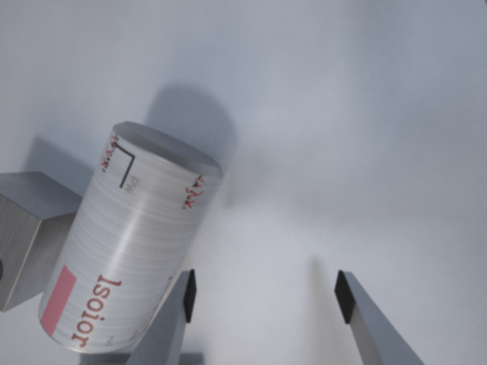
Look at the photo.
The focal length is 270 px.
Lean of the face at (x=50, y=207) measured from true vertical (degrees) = 0°
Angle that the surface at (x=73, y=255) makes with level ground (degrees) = 21°
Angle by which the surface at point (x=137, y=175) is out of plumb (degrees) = 83°
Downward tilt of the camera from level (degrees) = 79°
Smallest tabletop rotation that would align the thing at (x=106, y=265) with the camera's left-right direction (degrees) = 63°
